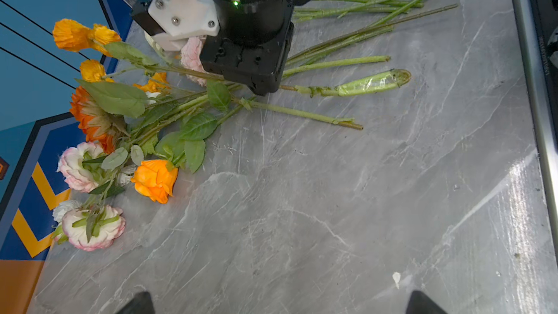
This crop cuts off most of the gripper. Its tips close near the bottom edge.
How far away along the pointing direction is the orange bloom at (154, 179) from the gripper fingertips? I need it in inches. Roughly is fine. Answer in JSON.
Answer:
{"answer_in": 10}
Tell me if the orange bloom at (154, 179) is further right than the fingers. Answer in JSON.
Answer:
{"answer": false}
